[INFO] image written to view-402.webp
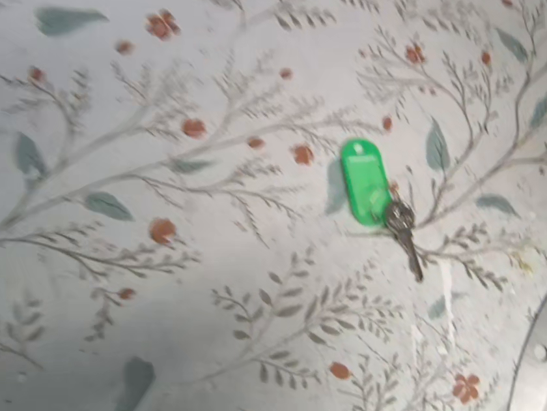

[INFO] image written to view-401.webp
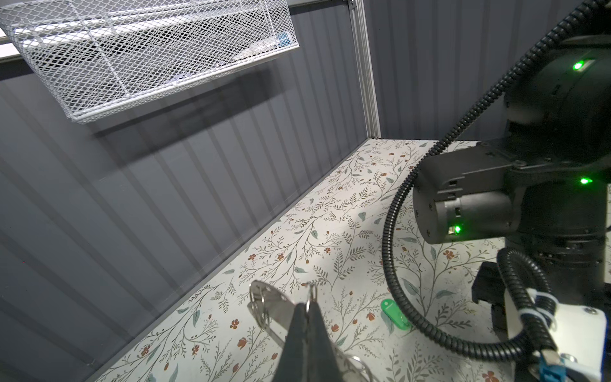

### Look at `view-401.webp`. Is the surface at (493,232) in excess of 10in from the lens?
no

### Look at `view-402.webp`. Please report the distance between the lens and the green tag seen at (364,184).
9.0in

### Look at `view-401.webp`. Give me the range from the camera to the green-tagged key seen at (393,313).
12.4in

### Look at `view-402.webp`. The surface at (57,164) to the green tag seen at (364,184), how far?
5.7in

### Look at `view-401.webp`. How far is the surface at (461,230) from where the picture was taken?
6.5in

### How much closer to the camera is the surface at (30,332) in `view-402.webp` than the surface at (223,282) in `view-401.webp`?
10.7in

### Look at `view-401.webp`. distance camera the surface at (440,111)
27.6in

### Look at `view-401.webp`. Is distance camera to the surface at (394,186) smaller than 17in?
no

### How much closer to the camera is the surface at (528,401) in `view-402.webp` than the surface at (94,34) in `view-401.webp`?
3.3in

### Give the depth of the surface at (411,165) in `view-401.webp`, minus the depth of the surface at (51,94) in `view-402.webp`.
14.3in

